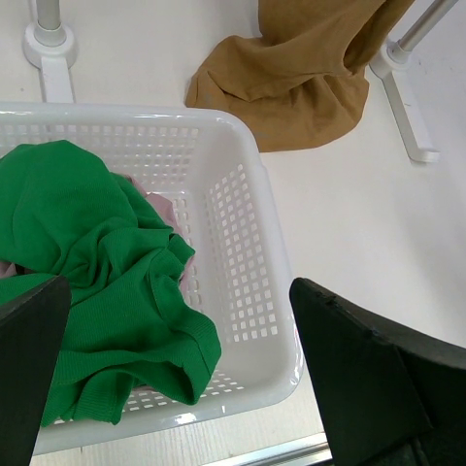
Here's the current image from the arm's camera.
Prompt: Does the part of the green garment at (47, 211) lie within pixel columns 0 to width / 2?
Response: yes

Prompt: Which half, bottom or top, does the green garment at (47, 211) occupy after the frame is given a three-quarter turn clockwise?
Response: bottom

